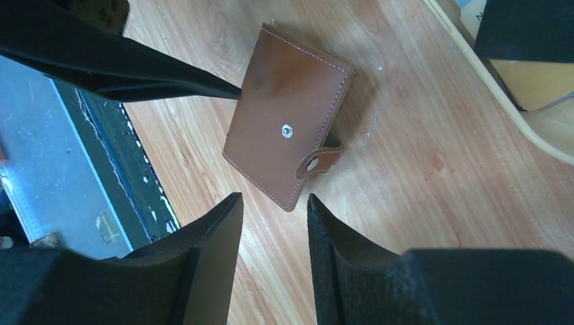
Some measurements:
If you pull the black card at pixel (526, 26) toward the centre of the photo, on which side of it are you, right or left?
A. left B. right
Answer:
A. left
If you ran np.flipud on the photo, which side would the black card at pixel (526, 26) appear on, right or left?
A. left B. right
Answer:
B. right
